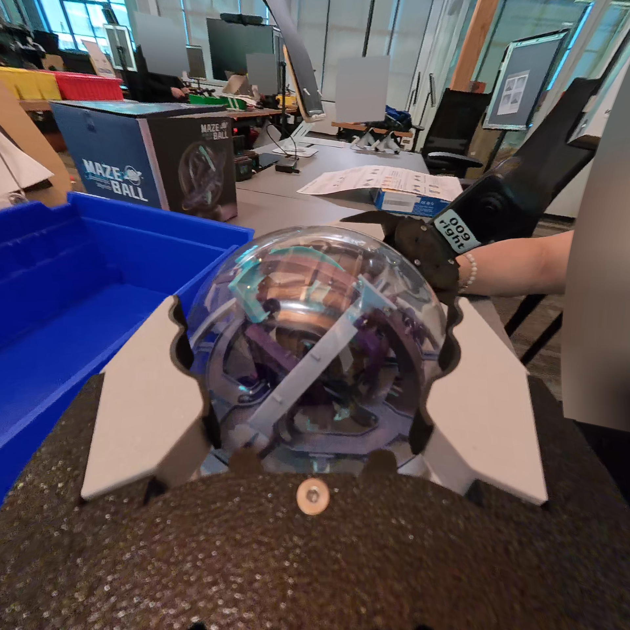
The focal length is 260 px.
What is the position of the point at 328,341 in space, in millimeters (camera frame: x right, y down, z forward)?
(6, 11, 108)

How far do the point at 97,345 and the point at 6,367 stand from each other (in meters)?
0.063

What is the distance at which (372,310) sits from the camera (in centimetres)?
11.7

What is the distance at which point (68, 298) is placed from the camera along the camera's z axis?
28.8 centimetres

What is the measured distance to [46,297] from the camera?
0.883ft

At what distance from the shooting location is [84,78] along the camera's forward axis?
4.675ft

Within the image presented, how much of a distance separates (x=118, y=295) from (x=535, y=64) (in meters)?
1.745

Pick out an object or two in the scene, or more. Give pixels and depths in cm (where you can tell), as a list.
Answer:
- printed instruction sheet (382, 180): 71.3 cm
- clear maze ball (315, 344)
- grey worktop (289, 204): 63.2 cm
- blue bin (85, 289): 30.3 cm

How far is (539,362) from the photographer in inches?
53.36

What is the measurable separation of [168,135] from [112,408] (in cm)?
40.9

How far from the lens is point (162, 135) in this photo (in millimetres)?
344

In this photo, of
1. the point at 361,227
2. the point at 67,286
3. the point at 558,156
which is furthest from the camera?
the point at 558,156

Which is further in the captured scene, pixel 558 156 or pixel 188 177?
pixel 558 156

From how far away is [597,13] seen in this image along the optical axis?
9.527 ft

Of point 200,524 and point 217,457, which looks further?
point 217,457

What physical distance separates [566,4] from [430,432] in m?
7.917

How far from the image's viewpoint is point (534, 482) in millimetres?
56

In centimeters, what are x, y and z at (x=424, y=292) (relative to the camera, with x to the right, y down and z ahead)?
(5.3, -1.1, 12.9)
